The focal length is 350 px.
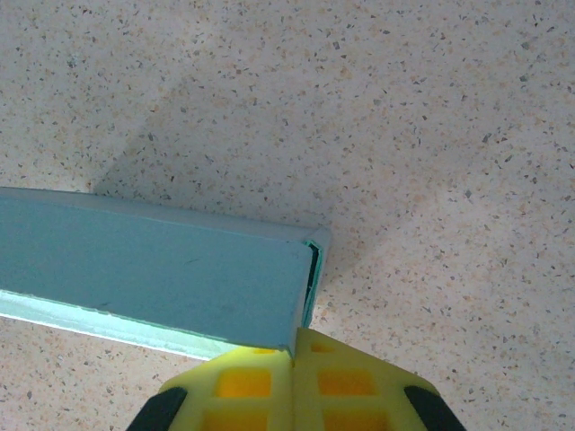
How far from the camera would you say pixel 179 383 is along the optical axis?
2.56 inches

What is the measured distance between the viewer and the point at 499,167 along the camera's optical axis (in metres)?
0.191

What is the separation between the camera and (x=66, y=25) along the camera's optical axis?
22.2 cm

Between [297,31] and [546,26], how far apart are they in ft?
0.437

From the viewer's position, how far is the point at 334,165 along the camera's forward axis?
0.203m

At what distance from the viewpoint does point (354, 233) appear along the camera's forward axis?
20.3 cm

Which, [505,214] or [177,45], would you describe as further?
[177,45]

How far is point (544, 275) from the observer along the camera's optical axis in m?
0.190

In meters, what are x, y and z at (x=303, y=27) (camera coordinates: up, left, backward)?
(0.111, -0.008, -0.203)

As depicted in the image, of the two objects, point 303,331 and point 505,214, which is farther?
point 505,214

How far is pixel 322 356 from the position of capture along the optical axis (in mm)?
75

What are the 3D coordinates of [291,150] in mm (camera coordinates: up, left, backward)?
(40, -2, -206)

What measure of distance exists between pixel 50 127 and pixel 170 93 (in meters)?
0.085

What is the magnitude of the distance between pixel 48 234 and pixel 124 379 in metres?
0.167

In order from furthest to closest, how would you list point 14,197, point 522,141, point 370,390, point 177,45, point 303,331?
point 177,45, point 522,141, point 14,197, point 303,331, point 370,390

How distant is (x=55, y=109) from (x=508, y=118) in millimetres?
273

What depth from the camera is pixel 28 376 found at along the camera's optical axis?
9.24 inches

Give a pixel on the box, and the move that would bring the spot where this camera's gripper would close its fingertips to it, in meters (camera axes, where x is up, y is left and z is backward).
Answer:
(154,270), offset (0.022, 0.035, 0.005)
